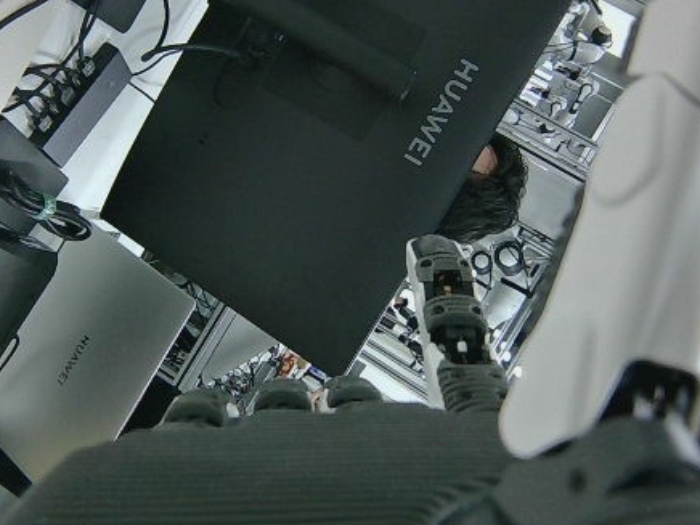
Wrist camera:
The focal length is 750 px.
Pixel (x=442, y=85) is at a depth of 68.7 cm.
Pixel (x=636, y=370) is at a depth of 7.9 cm.
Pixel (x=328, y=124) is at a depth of 71.0 cm.
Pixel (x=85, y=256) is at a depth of 94.5 cm.
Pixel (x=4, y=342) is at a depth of 86.0 cm.
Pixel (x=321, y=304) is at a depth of 71.5 cm.
